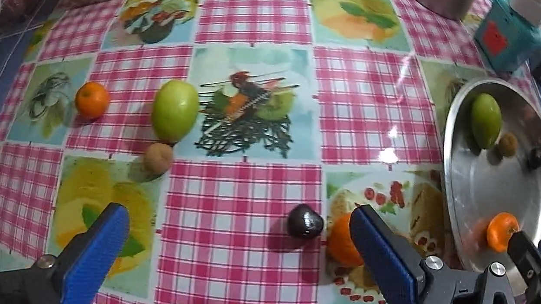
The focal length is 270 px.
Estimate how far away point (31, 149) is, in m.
0.236
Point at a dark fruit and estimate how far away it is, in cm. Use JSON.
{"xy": [304, 223], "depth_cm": 16.8}
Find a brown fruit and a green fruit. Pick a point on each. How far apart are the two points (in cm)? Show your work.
Brown fruit: pixel (158, 156), depth ≈ 19.9 cm
Green fruit: pixel (175, 110), depth ≈ 20.0 cm
Offset across the image ≈ 3.8 cm
Depth offset = 20.0 - 19.9 = 0.1 cm
Straight-line distance = √(offset across the image² + depth offset²) = √(3.8² + 0.1²) = 3.8 cm
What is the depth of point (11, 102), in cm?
27.3
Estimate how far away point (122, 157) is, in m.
0.222
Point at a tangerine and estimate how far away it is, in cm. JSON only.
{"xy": [343, 244], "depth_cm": 15.0}
